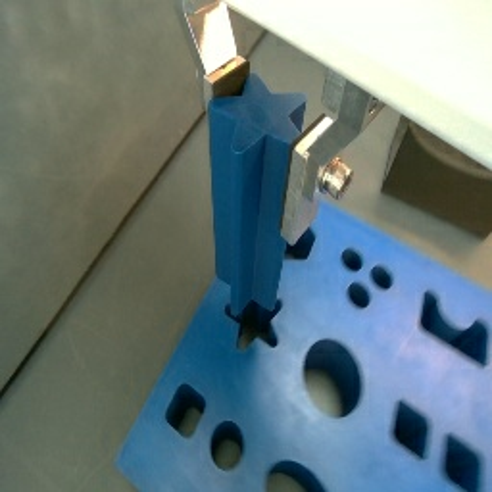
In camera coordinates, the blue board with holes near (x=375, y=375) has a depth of 8.5 inches.
